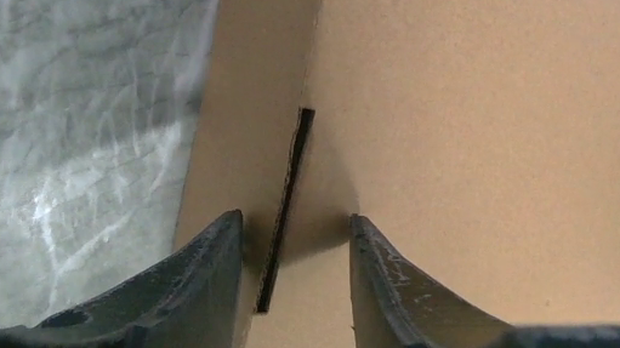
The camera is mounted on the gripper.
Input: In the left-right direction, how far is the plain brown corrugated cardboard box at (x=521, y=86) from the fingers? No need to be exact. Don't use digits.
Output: Right three inches.
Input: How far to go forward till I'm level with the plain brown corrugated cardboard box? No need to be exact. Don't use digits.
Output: Two inches.
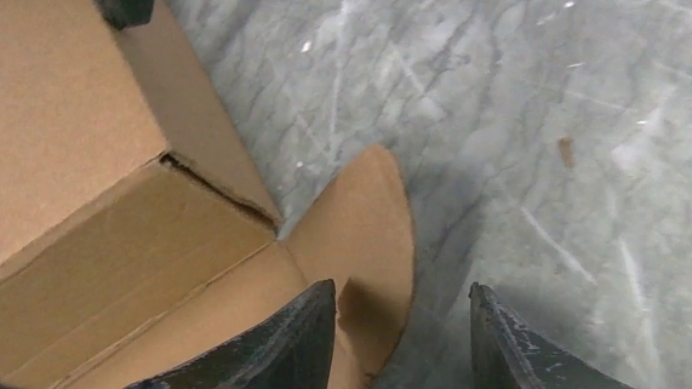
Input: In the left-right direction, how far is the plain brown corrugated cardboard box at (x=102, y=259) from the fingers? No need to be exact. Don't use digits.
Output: Left three inches.
